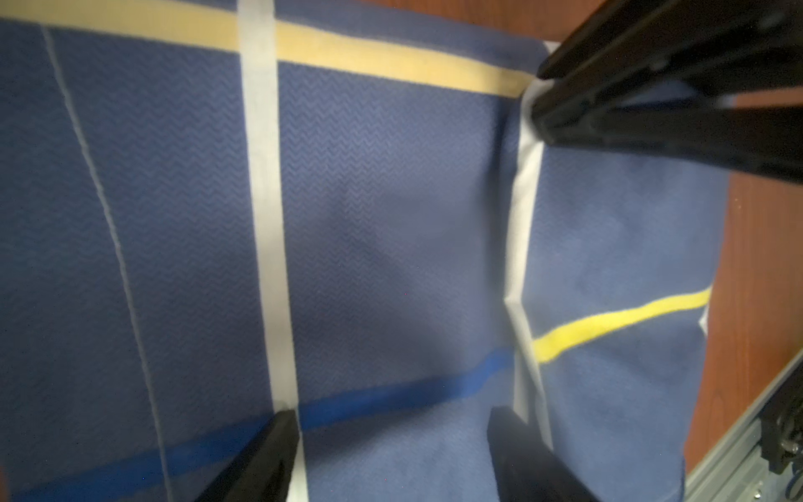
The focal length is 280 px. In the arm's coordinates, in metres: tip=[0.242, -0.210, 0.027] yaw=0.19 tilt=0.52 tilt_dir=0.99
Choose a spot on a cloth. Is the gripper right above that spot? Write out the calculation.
Cloth: at (297, 222)
Where the gripper would land: (384, 390)
Error right in the picture ≈ -0.030 m
Error up in the picture ≈ 0.061 m
Picture right, in the arm's axes = (cos(yaw), sin(yaw)) = (cos(0.19), sin(0.19)) = (0.982, 0.189)
Picture up, in the arm's axes = (-sin(yaw), cos(yaw)) = (-0.189, 0.982)
Move = error right × picture right + error up × picture up = -0.030 × (0.982, 0.189) + 0.061 × (-0.189, 0.982) = (-0.041, 0.054) m
Target = tip + move = (0.242, -0.210) + (-0.041, 0.054) = (0.201, -0.156) m
Distance to move = √((-0.041)² + 0.054²) = 0.068 m
Lined up (within 0.02 m)? 0.068 ≥ 0.02, so no
